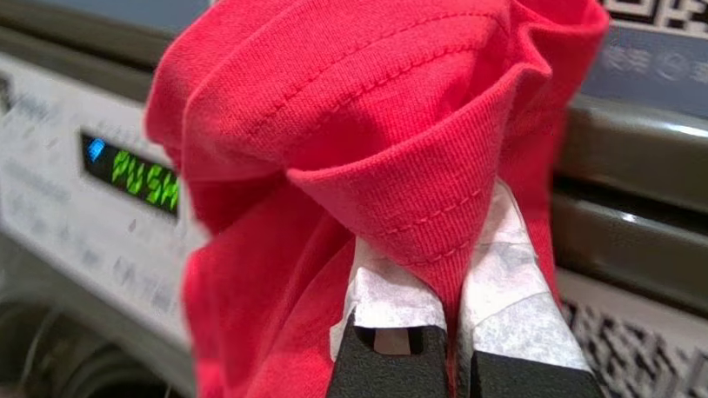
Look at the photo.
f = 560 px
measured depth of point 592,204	6.3 inches
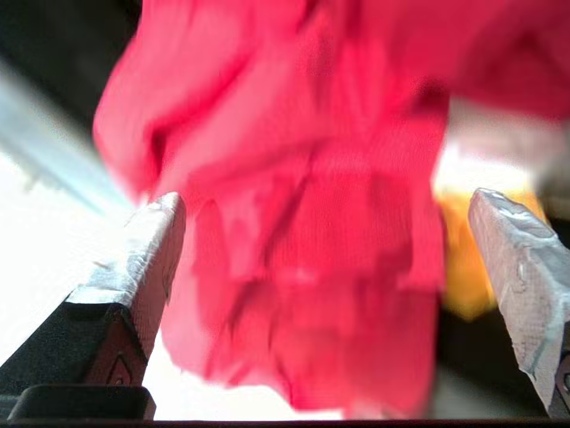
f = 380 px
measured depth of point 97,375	2.7 inches
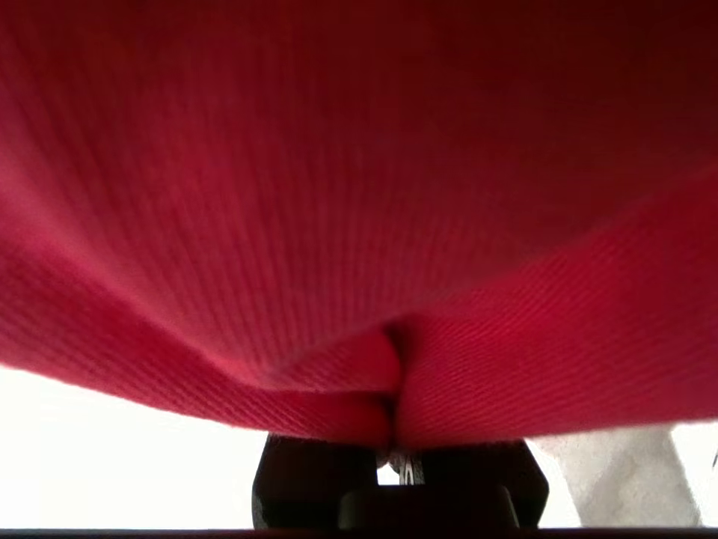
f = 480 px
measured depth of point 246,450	16.0 inches
